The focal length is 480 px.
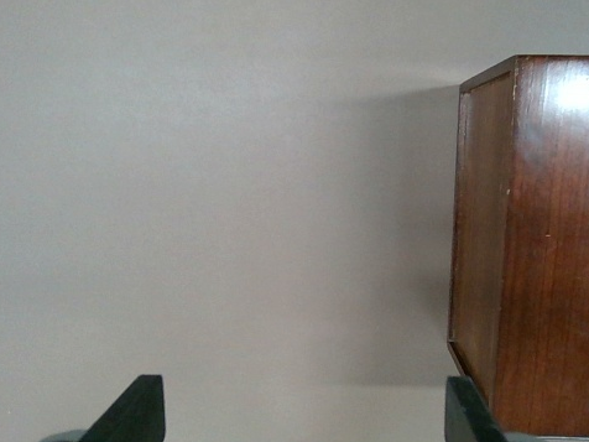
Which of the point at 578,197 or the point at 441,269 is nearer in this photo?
the point at 578,197

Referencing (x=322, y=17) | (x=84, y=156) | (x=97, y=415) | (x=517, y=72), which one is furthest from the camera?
(x=97, y=415)

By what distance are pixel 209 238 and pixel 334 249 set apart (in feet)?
0.557

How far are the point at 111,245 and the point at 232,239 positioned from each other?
0.168 metres

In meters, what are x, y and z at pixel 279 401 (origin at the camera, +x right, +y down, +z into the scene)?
(-0.021, 0.257, 0.686)

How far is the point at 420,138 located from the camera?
0.605 m

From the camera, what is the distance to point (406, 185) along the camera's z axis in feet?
2.022

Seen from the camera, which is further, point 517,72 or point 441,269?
point 441,269

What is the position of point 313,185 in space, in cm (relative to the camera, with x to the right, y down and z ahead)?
(2.6, -4.7, 63.2)

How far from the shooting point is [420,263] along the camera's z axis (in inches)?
24.81

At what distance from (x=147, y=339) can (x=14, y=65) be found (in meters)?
0.407

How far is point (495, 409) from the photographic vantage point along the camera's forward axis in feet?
1.411

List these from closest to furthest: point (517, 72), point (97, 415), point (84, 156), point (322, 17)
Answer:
point (517, 72), point (322, 17), point (84, 156), point (97, 415)

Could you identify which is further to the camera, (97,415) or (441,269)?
(97,415)

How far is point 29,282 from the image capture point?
0.703 m

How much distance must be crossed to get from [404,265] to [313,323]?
0.148m

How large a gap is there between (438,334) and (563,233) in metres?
0.287

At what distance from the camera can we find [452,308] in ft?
2.027

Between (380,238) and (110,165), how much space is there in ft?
1.225

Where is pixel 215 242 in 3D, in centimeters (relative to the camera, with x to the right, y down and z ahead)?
(-10.5, 2.8, 66.0)

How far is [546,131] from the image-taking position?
38.7 centimetres

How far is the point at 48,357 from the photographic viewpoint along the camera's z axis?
0.718 m

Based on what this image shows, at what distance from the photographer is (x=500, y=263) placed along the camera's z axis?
41.7cm
